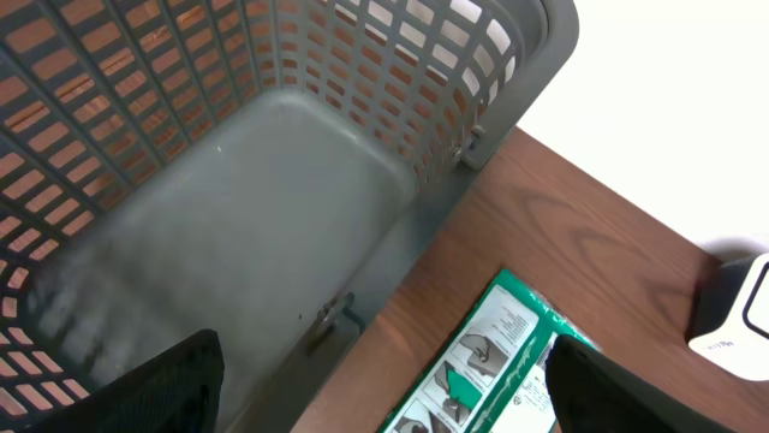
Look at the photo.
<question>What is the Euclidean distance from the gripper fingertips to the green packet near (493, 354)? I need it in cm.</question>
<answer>35.2 cm.</answer>
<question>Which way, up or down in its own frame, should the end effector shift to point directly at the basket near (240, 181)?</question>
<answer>To aim directly at the basket near (240, 181), the end effector must shift, in its own frame, down.</answer>
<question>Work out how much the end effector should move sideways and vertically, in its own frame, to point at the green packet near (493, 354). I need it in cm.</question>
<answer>The gripper should go 11.2 cm to the right and 23.8 cm down.</answer>
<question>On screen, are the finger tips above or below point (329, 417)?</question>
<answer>In the 2D image, the finger tips are above point (329, 417).</answer>
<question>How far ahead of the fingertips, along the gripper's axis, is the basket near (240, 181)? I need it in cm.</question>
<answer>32.9 cm in the pointing direction.</answer>
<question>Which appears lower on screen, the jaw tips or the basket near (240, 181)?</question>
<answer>The jaw tips are lower in the 2D image.</answer>
